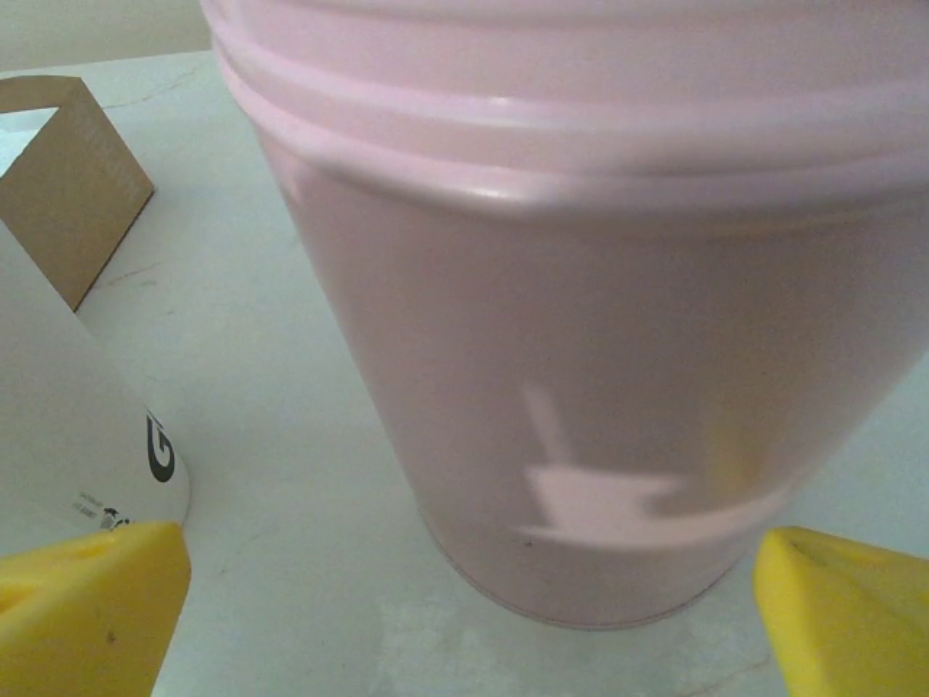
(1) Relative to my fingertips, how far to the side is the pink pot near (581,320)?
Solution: Right by 0.010 m.
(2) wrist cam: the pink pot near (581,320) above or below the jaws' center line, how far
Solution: Up by 0.051 m.
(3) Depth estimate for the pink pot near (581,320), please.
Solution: 0.052 m.
